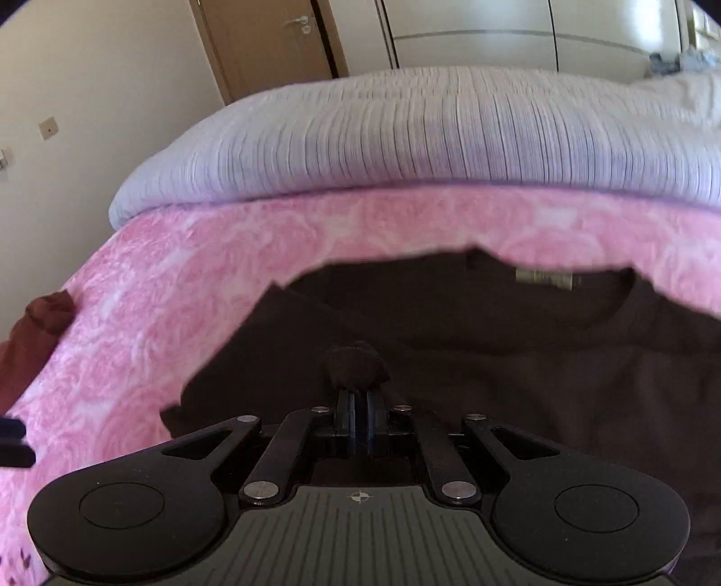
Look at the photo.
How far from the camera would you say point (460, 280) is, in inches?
12.6 inches

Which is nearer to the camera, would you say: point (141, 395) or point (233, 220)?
point (141, 395)

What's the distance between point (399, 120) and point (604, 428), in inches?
18.0 inches

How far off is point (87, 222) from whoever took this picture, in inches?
48.6 inches

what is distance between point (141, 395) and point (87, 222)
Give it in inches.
58.0 inches

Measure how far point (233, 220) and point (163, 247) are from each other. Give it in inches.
5.8 inches

